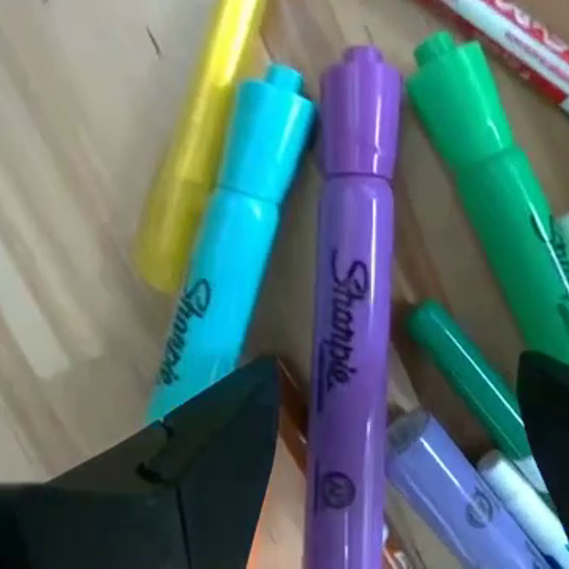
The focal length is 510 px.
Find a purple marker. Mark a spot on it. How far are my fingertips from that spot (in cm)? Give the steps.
Where the fingertips would meet: at (406, 373), depth ≈ 10.9 cm
Purple marker: at (351, 267), depth ≈ 10.6 cm
Forward = object depth − fingertip depth = 10.6 − 10.9 = -0.3 cm
Right of the fingertips ≈ -1.2 cm
Down from the fingertips ≈ -2.2 cm
Distance = √(forward² + right² + down²) = √((-0.3)² + (-1.2)² + (-2.2)²) = 2.5 cm
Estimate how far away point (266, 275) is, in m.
0.125
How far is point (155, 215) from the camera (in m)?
0.114
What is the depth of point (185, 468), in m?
0.061
